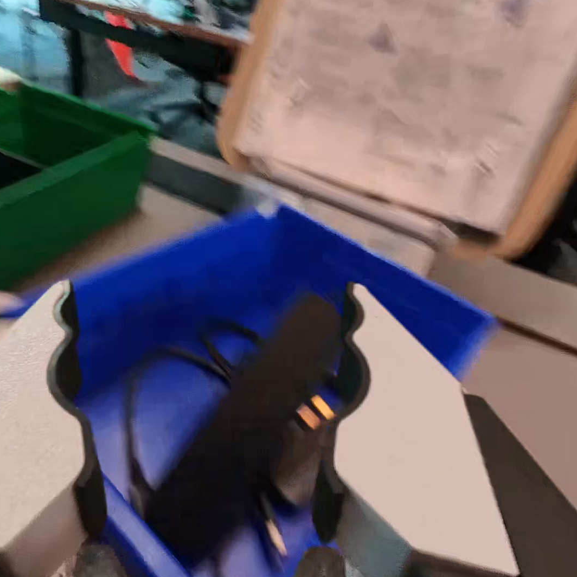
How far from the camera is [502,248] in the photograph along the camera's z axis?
18.60 inches

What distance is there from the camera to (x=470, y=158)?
1.547 feet

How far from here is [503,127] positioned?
1.533 feet

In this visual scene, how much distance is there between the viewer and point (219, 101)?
3.577m

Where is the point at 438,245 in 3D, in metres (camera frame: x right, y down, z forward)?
(0.143, -0.040, 0.478)

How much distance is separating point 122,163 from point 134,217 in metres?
0.085

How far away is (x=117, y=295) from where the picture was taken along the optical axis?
11.80 inches

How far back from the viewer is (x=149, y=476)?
11.08 inches

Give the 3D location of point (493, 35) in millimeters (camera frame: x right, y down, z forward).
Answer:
(181, -231, 465)

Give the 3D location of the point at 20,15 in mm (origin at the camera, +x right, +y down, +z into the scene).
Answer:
(-2851, -2884, 4386)

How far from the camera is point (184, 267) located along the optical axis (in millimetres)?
351

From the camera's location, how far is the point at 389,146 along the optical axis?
1.576 ft

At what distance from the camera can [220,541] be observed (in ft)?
0.835
